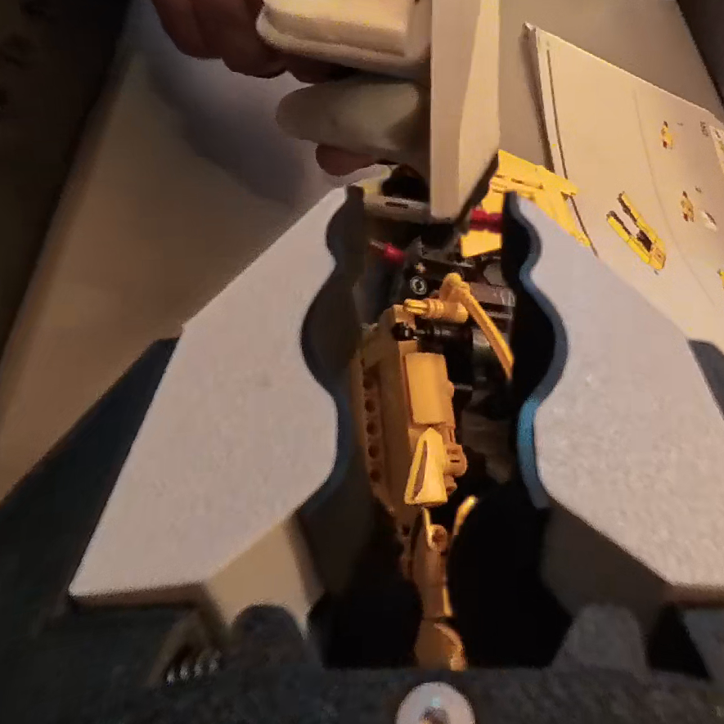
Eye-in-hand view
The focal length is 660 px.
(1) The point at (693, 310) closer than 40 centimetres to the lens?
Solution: Yes.
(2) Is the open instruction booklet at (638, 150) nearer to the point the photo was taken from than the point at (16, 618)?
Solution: No.
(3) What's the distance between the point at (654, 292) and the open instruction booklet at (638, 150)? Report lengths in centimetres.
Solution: I'd say 12.0 centimetres.
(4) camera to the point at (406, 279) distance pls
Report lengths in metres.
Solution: 0.246 metres from the camera.
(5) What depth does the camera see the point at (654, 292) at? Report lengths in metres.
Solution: The depth is 0.320 metres.
